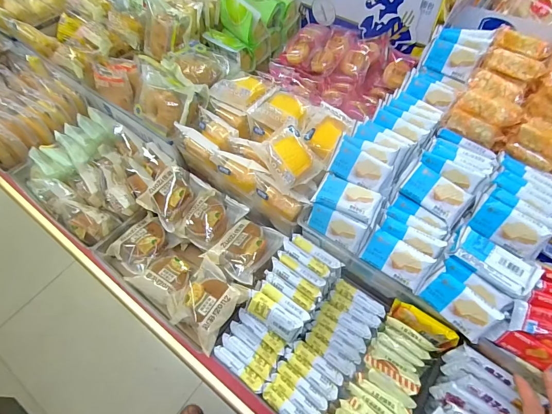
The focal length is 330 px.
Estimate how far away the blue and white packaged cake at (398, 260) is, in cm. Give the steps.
Opposite edges: (368, 240), (428, 276)
Real span ≈ 10.3 cm
Span in pixels = √((428 − 368)² + (276 − 240)²) = 70 px
Depth = focal length × real span ÷ span in pixels = 330 × 10.3 ÷ 70 = 48.6 cm
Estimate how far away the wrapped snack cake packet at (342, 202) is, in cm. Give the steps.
Opposite edges: (319, 187), (378, 211)
Real span ≈ 9.9 cm
Span in pixels = √((378 − 319)² + (211 − 187)²) = 64 px
Depth = focal length × real span ÷ span in pixels = 330 × 9.9 ÷ 64 = 51.0 cm
